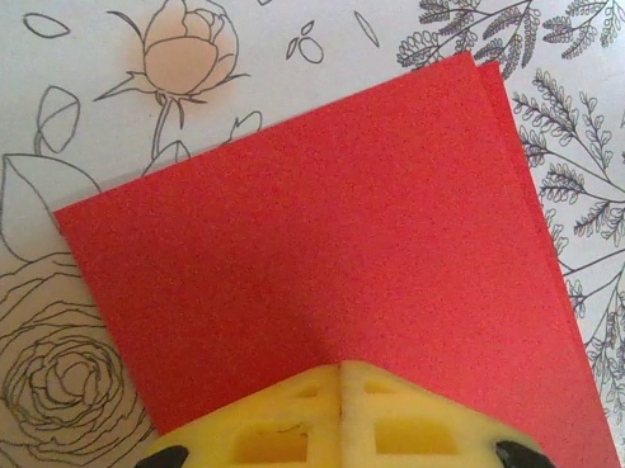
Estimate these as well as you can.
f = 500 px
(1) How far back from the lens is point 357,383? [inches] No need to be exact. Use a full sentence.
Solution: From the lens, point 357,383 is about 3 inches away.
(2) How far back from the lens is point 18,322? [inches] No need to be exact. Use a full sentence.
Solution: From the lens, point 18,322 is about 3 inches away.
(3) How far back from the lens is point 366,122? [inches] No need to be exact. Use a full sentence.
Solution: From the lens, point 366,122 is about 4 inches away.
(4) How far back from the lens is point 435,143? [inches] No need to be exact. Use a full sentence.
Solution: From the lens, point 435,143 is about 4 inches away.
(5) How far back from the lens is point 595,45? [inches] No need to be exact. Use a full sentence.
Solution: From the lens, point 595,45 is about 5 inches away.
